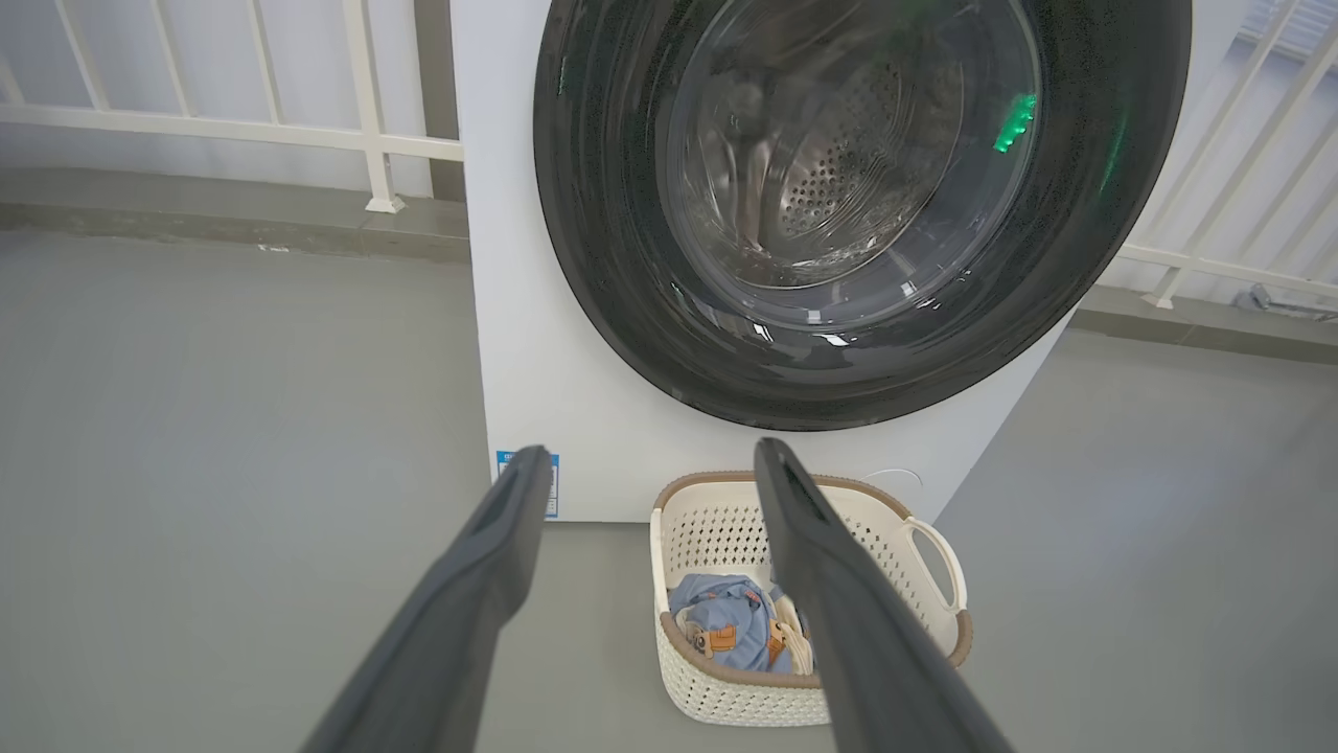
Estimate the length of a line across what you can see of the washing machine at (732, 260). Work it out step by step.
Physical size ≈ 52.4 cm
Edge pixels: (473, 260), (1108, 260)
Size in the image = 1108 - 473 = 635 px
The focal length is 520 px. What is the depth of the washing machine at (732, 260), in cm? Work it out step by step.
Depth = focal length × physical size / size in the image = 520 × 52.4 / 635 = 42.9 cm
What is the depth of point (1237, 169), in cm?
125.4
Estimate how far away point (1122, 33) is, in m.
0.337
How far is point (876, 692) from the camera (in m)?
0.063
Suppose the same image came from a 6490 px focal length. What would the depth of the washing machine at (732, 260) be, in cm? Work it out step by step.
Depth = focal length × physical size / size in the image = 6490 × 52.4 / 635 = 535.6 cm
